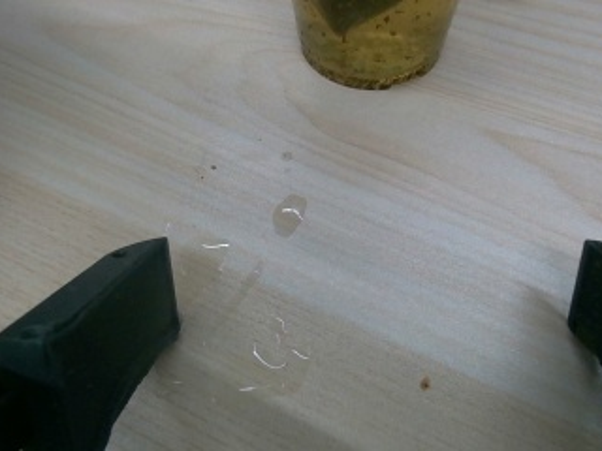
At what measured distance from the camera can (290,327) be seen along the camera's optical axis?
0.099m

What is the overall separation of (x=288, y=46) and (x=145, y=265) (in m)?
0.102

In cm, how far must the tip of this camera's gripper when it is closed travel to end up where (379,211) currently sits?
1.1

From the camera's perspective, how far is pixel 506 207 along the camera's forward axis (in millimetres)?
109

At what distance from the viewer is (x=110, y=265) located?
0.072 m

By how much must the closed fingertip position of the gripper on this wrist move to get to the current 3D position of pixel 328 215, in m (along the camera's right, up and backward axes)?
(-0.010, 0.009, -0.001)

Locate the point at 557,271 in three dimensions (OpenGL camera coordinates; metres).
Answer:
(0.066, -0.012, -0.100)

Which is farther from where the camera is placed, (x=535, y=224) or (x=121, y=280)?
(x=535, y=224)

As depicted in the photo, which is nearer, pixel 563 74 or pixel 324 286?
pixel 324 286

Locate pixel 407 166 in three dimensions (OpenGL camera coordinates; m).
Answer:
(0.031, 0.017, -0.118)

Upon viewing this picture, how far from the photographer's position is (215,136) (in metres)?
0.128

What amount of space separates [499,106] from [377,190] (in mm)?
52

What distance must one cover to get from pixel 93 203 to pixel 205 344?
0.054 metres

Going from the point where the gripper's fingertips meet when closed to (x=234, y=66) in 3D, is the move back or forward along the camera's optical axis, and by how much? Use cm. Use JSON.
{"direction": "forward", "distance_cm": 3.0}

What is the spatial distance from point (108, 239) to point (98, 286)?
5.3 cm

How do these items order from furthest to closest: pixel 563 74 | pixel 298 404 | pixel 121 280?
pixel 563 74, pixel 298 404, pixel 121 280

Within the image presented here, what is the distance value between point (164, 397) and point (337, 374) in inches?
1.55

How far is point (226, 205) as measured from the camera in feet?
0.382

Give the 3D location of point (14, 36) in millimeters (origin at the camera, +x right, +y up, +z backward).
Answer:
(-103, 68, -155)

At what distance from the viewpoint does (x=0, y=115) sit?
138mm

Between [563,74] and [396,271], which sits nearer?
[396,271]

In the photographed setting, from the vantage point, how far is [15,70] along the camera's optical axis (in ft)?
0.484

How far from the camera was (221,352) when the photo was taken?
0.322ft

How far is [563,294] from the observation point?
97 mm

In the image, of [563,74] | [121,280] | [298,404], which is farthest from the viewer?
[563,74]

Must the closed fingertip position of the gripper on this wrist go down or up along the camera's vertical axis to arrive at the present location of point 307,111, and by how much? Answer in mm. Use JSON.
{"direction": "up", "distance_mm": 43}
